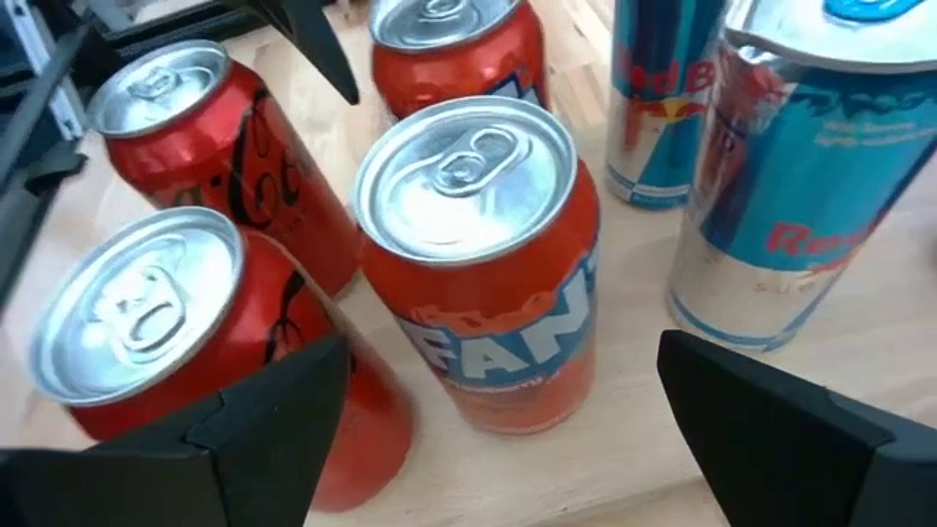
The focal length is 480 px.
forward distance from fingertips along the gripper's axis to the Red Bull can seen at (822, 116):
1 cm.
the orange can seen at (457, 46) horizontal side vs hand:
Left.
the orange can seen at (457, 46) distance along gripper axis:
7 cm.
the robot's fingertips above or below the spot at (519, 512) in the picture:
Above.
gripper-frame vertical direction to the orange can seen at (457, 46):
Up.
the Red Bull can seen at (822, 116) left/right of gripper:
Right.
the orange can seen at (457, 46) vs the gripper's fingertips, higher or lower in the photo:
Higher.
